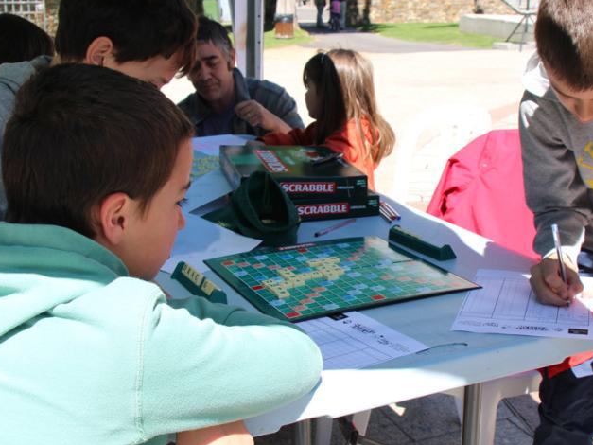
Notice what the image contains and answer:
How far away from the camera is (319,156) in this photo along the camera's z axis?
262cm

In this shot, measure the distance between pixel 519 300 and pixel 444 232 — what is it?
53 centimetres

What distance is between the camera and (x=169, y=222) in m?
1.30

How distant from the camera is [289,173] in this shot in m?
2.34

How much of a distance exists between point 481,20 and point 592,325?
24.8m

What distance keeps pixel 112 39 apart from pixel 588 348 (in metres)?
1.33

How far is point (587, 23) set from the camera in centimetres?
158

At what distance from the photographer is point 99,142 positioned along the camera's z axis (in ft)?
3.88

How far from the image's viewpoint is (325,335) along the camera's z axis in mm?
1496

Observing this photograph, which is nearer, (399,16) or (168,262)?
(168,262)

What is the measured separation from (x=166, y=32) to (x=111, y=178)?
99 centimetres

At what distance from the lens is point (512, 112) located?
9.02 m

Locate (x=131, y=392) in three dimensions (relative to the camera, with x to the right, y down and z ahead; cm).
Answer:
(-21, 21, 105)

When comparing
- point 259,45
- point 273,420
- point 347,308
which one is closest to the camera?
point 273,420

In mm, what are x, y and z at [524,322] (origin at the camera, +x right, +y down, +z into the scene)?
(435, 191, 1557)

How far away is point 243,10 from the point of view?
15.2 ft

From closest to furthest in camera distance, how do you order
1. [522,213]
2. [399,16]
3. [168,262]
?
[168,262] → [522,213] → [399,16]

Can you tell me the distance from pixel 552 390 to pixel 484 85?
37.1ft

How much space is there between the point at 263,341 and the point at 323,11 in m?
35.7

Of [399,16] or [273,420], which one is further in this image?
[399,16]

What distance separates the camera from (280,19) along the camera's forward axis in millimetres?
22861

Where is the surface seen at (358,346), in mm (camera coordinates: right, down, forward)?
(110, 218, 1453)
